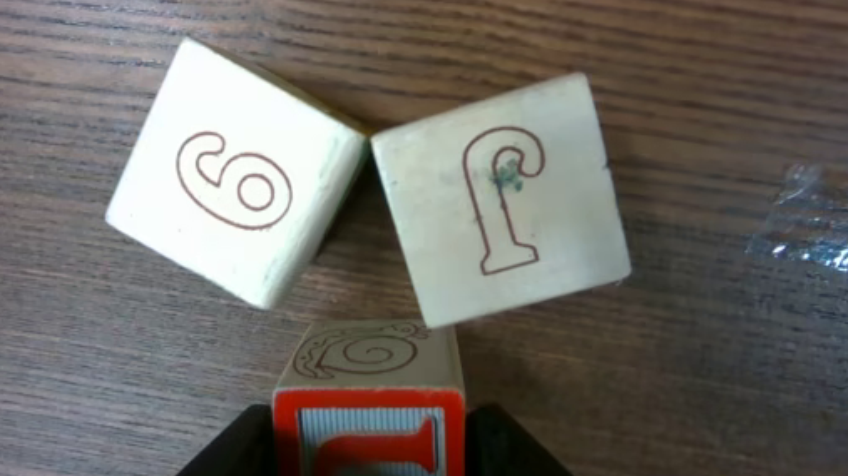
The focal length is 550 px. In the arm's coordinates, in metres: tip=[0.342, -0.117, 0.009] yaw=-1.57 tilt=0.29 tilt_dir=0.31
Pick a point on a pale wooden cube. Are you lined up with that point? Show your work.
Pale wooden cube: at (368, 393)
Going straight down, the gripper lands at: (373, 433)
Error right in the image ≈ 0.000 m
Error up in the image ≈ 0.014 m
Image right, in the arm's axes = (cos(yaw), sin(yaw)) = (cos(-1.57), sin(-1.57)) = (0.001, -1.000)
Image up, in the arm's axes = (-sin(yaw), cos(yaw)) = (1.000, 0.001)
Move = error right * image right + error up * image up = 0.000 * (0.001, -1.000) + 0.014 * (1.000, 0.001) = (0.014, 0.000) m
Goal = tip + move = (0.342, -0.117) + (0.014, 0.000) = (0.356, -0.117) m
Distance to move = sqrt(0.014^2 + 0.000^2) = 0.014 m
Lined up (within 0.02 m)? 0.014 < 0.02, so yes
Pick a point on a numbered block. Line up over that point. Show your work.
Numbered block: at (246, 157)
Going straight down, the gripper lands at: (373, 433)
Error right in the image ≈ -0.018 m
Error up in the image ≈ 0.047 m
Image right, in the arm's axes = (cos(yaw), sin(yaw)) = (cos(-1.57), sin(-1.57)) = (0.001, -1.000)
Image up, in the arm's axes = (-sin(yaw), cos(yaw)) = (1.000, 0.001)
Move = error right * image right + error up * image up = -0.018 * (0.001, -1.000) + 0.047 * (1.000, 0.001) = (0.047, 0.018) m
Goal = tip + move = (0.342, -0.117) + (0.047, 0.018) = (0.389, -0.099) m
Distance to move = sqrt(0.047^2 + 0.018^2) = 0.050 m
Lined up before the move (within 0.02 m)? 0.050 >= 0.02, so no
